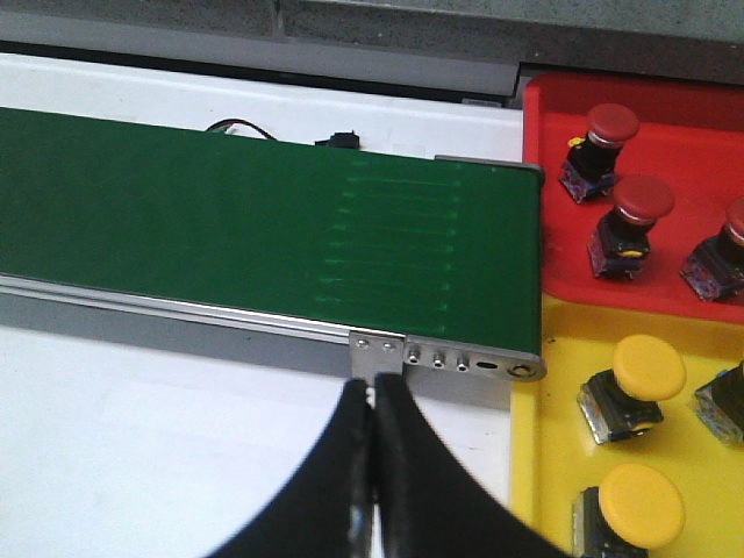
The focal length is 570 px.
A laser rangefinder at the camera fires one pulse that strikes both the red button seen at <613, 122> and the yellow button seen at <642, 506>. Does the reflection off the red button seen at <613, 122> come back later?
Yes.
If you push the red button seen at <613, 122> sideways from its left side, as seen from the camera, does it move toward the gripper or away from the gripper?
Away from the gripper.
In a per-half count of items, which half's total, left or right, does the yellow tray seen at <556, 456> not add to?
Left.
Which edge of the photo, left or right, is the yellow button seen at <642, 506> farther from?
Left.
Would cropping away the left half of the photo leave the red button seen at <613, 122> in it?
Yes.
